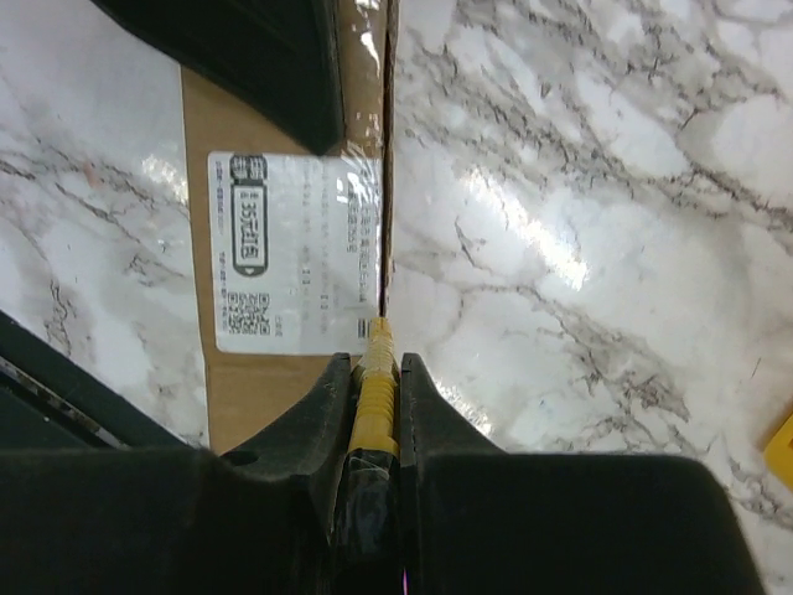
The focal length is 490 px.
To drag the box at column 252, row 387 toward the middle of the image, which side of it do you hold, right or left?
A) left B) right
B
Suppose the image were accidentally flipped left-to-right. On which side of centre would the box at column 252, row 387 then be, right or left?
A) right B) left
A
